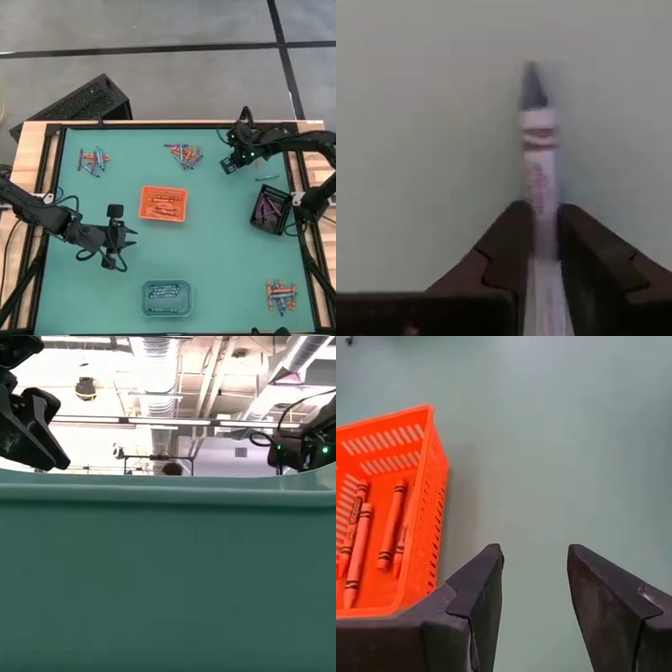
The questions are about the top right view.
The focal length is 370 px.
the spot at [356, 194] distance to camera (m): 0.113
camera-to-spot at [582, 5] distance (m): 0.107
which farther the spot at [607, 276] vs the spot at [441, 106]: spot at [441, 106]
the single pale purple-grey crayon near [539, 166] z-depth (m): 0.103
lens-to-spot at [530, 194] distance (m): 0.105
